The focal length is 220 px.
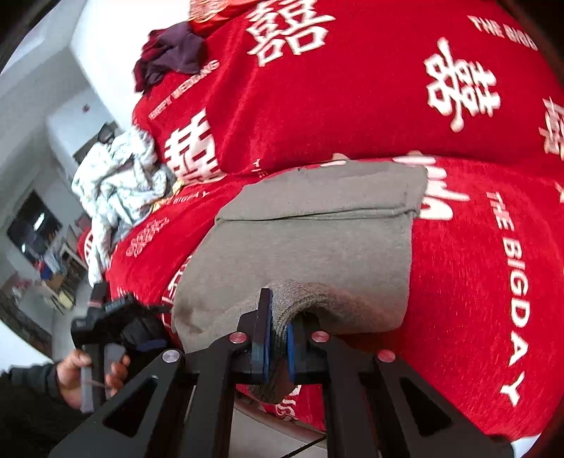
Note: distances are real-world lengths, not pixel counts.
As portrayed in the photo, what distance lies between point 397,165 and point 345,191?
148mm

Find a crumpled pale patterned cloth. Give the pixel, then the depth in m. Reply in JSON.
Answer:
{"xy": [116, 175], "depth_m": 0.718}

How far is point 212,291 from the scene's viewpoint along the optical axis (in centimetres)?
35.6

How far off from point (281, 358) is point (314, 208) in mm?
301

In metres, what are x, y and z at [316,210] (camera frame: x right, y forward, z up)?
(0.065, 0.359, 0.047)

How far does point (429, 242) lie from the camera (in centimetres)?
24.2

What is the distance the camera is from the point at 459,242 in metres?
0.216

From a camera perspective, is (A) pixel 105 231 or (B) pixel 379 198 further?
(A) pixel 105 231

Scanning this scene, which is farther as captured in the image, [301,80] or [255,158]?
[255,158]

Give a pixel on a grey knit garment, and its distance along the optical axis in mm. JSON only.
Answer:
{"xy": [317, 242], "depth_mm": 329}

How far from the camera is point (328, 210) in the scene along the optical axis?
0.348 m

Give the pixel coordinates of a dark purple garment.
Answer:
(169, 53)

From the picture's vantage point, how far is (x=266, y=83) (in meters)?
0.481

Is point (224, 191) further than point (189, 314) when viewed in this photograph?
Yes

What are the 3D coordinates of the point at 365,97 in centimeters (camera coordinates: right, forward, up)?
(19.6, 38.6, 31.7)

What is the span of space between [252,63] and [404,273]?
0.632 metres

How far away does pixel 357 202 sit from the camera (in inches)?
12.92

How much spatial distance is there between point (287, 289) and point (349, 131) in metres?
0.478

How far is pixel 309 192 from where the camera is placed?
0.418m

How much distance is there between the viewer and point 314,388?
208 mm
